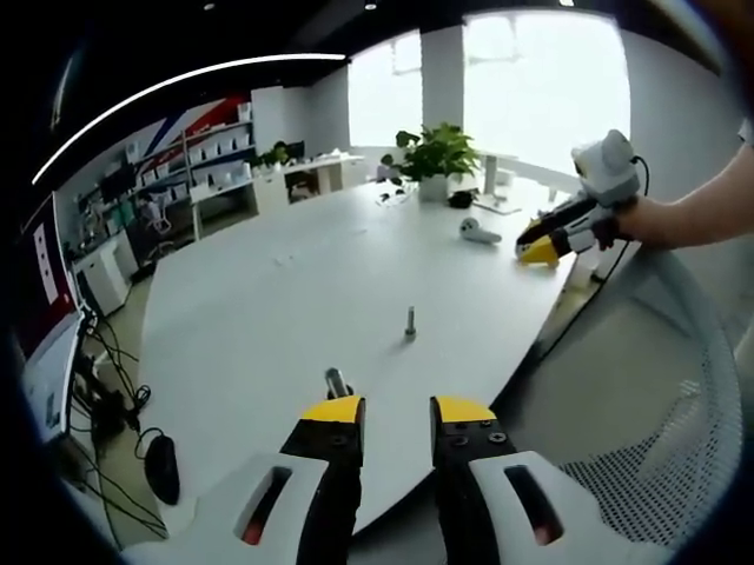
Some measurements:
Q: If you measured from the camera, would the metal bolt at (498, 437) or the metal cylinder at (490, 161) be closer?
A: The metal bolt
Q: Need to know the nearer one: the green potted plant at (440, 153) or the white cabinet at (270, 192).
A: The green potted plant
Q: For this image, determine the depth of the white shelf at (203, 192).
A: ~2.086 m
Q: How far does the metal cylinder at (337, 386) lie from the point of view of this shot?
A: ~0.273 m
